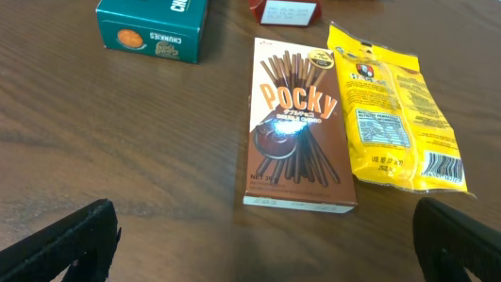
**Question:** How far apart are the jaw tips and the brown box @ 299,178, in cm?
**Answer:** approximately 11.6 cm

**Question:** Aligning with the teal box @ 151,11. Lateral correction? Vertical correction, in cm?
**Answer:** left by 8.7 cm, up by 4.3 cm

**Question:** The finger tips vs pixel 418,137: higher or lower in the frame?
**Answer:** lower

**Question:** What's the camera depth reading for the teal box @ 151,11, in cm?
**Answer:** approximately 23.9 cm

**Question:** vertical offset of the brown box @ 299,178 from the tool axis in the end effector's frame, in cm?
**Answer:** down by 5.7 cm

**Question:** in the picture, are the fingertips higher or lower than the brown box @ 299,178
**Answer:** lower

